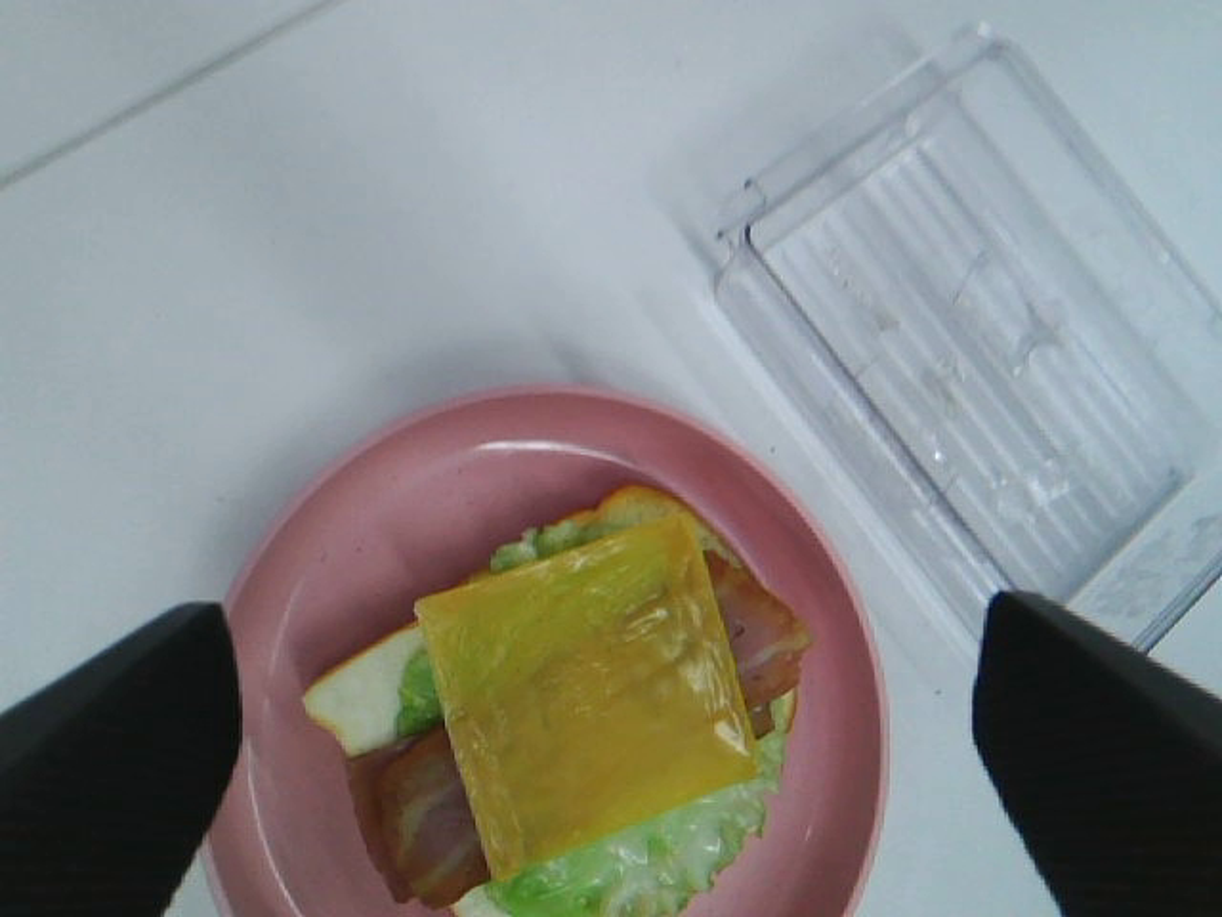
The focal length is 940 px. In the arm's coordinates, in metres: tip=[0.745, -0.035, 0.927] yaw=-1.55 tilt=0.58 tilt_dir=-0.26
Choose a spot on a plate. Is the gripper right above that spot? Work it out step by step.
Plate: at (413, 511)
Going straight down, the gripper lands at: (491, 628)
Error right in the image ≈ -0.025 m
Error up in the image ≈ 0.037 m
Image right, in the arm's axes = (cos(yaw), sin(yaw)) = (cos(-1.55), sin(-1.55)) = (0.021, -1.000)
Image up, in the arm's axes = (-sin(yaw), cos(yaw)) = (1.000, 0.021)
Move = error right * image right + error up * image up = -0.025 * (0.021, -1.000) + 0.037 * (1.000, 0.021) = (0.036, 0.026) m
Goal = tip + move = (0.745, -0.035) + (0.036, 0.026) = (0.781, -0.009) m
Distance to move = sqrt(0.036^2 + 0.026^2) = 0.044 m
Lined up (within 0.02 m)? 0.044 >= 0.02, so no
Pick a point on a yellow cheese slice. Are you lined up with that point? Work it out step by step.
Yellow cheese slice: at (583, 663)
Going straight down, the gripper lands at: (491, 628)
Error right in the image ≈ 0.029 m
Error up in the image ≈ -0.011 m
Image right, in the arm's axes = (cos(yaw), sin(yaw)) = (cos(-1.55), sin(-1.55)) = (0.021, -1.000)
Image up, in the arm's axes = (-sin(yaw), cos(yaw)) = (1.000, 0.021)
Move = error right * image right + error up * image up = 0.029 * (0.021, -1.000) + (-0.011) * (1.000, 0.021) = (-0.010, -0.029) m
Goal = tip + move = (0.745, -0.035) + (-0.010, -0.029) = (0.735, -0.064) m
Distance to move = sqrt((-0.010)^2 + (-0.029)^2) = 0.031 m
Lined up (within 0.02 m)? 0.031 >= 0.02, so no
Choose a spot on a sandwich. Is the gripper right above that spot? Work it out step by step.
Sandwich: at (562, 740)
Going straight down, the gripper lands at: (491, 628)
Error right in the image ≈ 0.022 m
Error up in the image ≈ -0.032 m
Image right, in the arm's axes = (cos(yaw), sin(yaw)) = (cos(-1.55), sin(-1.55)) = (0.021, -1.000)
Image up, in the arm's axes = (-sin(yaw), cos(yaw)) = (1.000, 0.021)
Move = error right * image right + error up * image up = 0.022 * (0.021, -1.000) + (-0.032) * (1.000, 0.021) = (-0.032, -0.023) m
Goal = tip + move = (0.745, -0.035) + (-0.032, -0.023) = (0.713, -0.058) m
Distance to move = sqrt((-0.032)^2 + (-0.023)^2) = 0.039 m
Lined up (within 0.02 m)? 0.039 >= 0.02, so no
